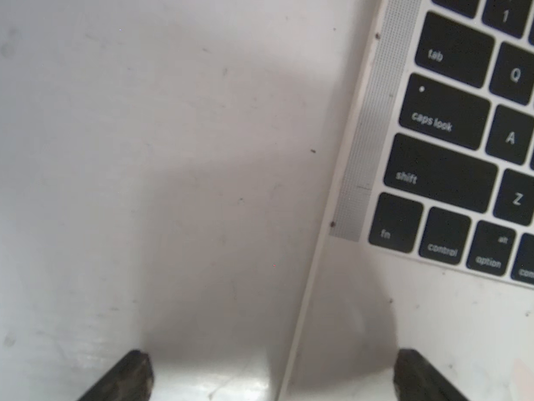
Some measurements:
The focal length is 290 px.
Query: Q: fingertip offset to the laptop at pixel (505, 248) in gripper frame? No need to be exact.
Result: 8 cm right, 2 cm up, 2 cm forward.
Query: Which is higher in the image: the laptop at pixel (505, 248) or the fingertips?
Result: The laptop at pixel (505, 248).
